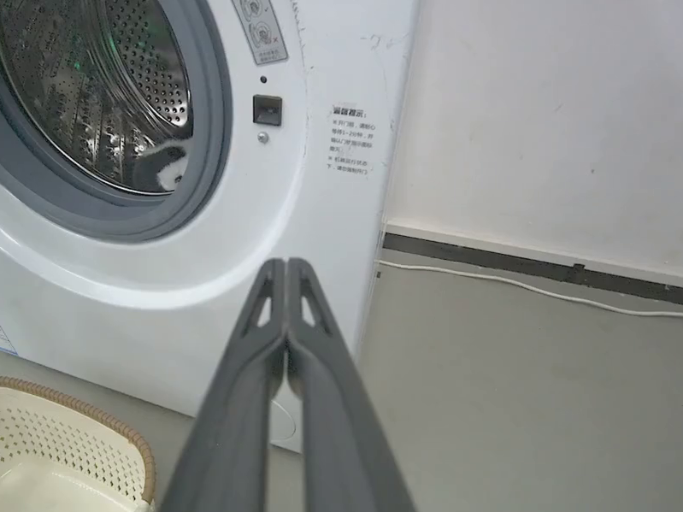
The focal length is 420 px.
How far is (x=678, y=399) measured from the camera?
73.7cm

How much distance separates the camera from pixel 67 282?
18.45 inches

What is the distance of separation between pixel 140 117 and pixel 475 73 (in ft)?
1.831

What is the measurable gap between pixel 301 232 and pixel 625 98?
2.150ft

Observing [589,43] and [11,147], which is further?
[589,43]

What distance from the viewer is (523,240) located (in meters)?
0.901

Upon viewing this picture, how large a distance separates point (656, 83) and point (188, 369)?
814 mm

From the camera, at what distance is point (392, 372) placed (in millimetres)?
724

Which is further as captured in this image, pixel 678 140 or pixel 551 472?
pixel 678 140

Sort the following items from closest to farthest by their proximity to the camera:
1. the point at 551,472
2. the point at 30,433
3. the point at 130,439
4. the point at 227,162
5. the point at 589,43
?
the point at 227,162 < the point at 130,439 < the point at 30,433 < the point at 551,472 < the point at 589,43

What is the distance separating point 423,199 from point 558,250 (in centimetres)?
28.0

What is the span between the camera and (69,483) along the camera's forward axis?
0.507 m

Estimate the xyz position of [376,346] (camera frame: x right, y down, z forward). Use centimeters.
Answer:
(5.9, 16.0, 76.4)

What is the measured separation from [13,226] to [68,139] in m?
0.128

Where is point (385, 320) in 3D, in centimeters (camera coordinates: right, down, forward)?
(8.1, 12.1, 81.2)

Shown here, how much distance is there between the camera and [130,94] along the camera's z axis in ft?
1.478

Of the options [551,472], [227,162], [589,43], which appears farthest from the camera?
[589,43]

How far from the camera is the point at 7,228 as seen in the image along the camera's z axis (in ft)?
1.501

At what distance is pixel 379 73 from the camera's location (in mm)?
263

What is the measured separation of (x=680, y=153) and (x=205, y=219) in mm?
785

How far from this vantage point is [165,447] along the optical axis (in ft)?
1.848

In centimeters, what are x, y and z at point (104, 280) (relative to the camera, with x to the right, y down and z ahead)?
(-28.4, 3.0, 46.7)
